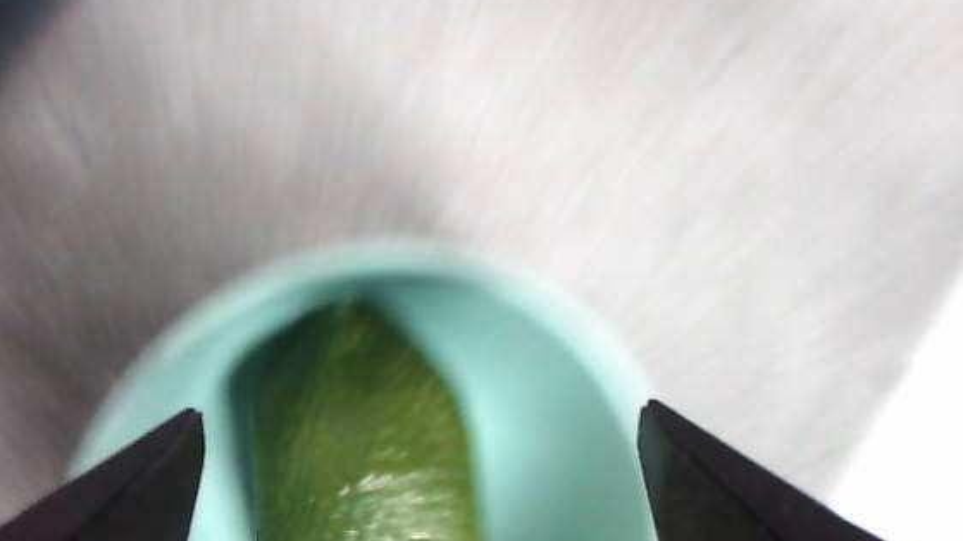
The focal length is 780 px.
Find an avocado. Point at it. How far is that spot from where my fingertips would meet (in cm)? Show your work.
Where the fingertips would meet: at (430, 426), depth ≈ 12.3 cm
Avocado: at (369, 516), depth ≈ 15.8 cm
Ahead = object depth - fingertip depth = 15.8 - 12.3 = 3.5 cm
Right of the fingertips ≈ -1.2 cm
Down from the fingertips ≈ 2.6 cm
Straight-line distance = √(ahead² + right² + down²) = √(3.5² + (-1.2)² + 2.6²) = 4.5 cm
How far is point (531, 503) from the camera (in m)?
0.195
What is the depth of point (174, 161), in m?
0.200
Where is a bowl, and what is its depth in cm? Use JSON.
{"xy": [550, 395], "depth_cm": 18.1}
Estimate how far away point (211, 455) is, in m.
0.195
